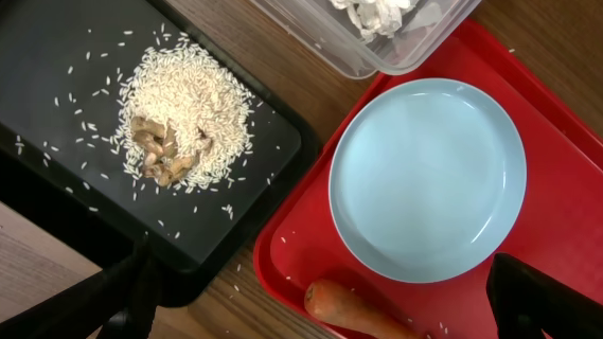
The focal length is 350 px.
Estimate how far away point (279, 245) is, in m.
0.315
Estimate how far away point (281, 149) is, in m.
0.305
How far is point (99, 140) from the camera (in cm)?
28.4
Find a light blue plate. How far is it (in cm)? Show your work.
Position in the image: (427, 171)
Opposite edges: (428, 79), (428, 282)
Apparent size = 282 - 79 = 203 px
True size: about 18.8 cm
Depth = focal length * true size / apparent size = 350 * 18.8 / 203 = 32.4 cm
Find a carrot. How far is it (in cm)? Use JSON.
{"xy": [334, 305], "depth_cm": 29.4}
